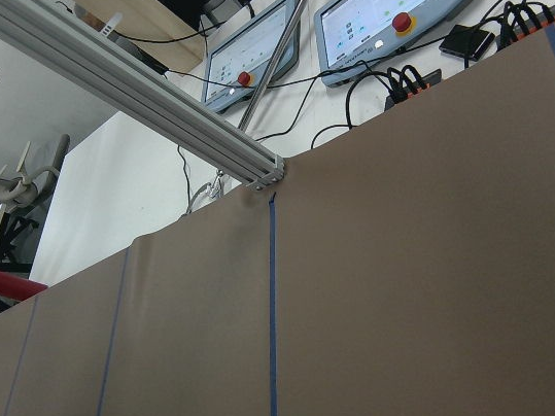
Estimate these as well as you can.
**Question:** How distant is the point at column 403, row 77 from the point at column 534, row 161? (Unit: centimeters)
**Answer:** 27.7 centimeters.

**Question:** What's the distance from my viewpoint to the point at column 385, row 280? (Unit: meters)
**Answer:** 0.526 meters.

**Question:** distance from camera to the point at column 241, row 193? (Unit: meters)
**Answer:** 0.767 meters.

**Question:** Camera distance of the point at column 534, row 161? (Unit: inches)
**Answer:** 18.3 inches.

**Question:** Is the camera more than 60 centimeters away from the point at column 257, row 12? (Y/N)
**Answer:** Y.

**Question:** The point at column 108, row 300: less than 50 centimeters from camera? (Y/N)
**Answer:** N.

